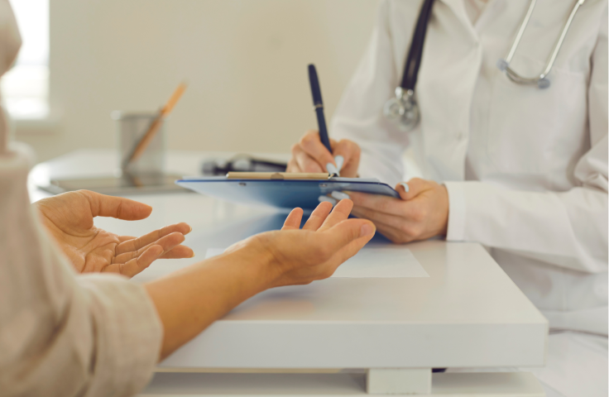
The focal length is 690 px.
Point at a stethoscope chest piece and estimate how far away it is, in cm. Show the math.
Position in the image: (402, 109)
Opposite edges: (398, 87), (407, 131)
Span in pixels = sqrt((407 - 398)**2 + (131 - 87)**2) = 45 px
True span ~ 6.0 cm
Depth = focal length * true span / span in pixels = 690 * 6.0 / 45 = 92.0 cm
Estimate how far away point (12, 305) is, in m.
0.420
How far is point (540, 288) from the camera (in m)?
0.809
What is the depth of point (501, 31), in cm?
84.8
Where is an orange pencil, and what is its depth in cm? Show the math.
Position in the image: (155, 125)
Opposite edges: (126, 167), (184, 83)
Span in pixels = sqrt((184 - 126)**2 + (167 - 83)**2) = 102 px
True span ~ 15.5 cm
Depth = focal length * true span / span in pixels = 690 * 15.5 / 102 = 104.9 cm
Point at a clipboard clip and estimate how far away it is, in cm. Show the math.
Position in the image: (279, 175)
Opposite edges: (226, 175), (336, 175)
Span in pixels = 336 - 226 = 110 px
True span ~ 10.0 cm
Depth = focal length * true span / span in pixels = 690 * 10.0 / 110 = 62.7 cm
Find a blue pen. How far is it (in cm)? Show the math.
Position in the image: (320, 114)
Opposite edges: (310, 64), (333, 174)
Span in pixels = sqrt((333 - 310)**2 + (174 - 64)**2) = 112 px
True span ~ 13.3 cm
Depth = focal length * true span / span in pixels = 690 * 13.3 / 112 = 81.9 cm
